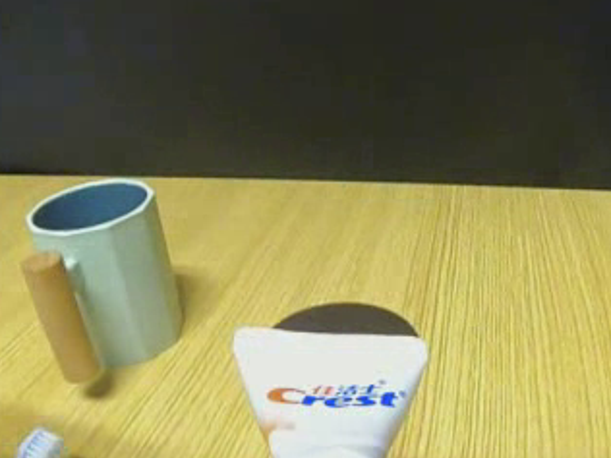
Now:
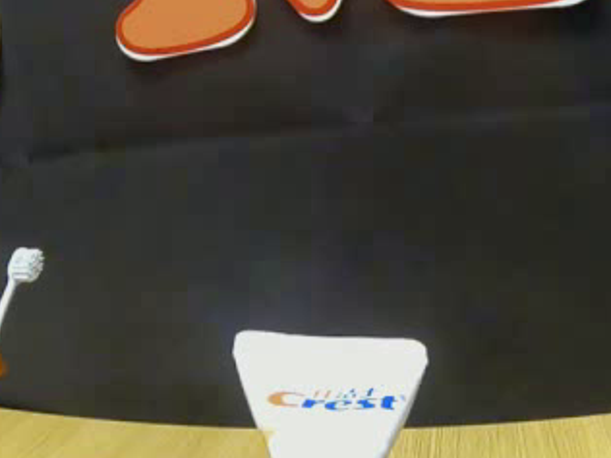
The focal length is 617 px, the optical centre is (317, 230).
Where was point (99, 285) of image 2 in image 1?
[129, 35]
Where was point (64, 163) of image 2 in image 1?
out of view
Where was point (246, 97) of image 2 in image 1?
out of view
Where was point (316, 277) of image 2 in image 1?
[350, 21]
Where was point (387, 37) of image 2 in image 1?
out of view
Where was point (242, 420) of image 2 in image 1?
[263, 175]
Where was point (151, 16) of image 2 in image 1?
out of view
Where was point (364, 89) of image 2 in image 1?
out of view
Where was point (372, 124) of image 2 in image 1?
out of view
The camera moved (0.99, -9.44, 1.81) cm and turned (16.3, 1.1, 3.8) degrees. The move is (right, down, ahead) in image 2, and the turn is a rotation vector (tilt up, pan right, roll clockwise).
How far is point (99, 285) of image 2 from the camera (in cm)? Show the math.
Match in image 1: (129, 35)
Lens distortion: too large to triangulate
Depth ≈ 55.0 cm
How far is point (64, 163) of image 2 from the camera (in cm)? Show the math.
Match in image 1: out of view, so can't triangulate
Depth ≈ 51.5 cm
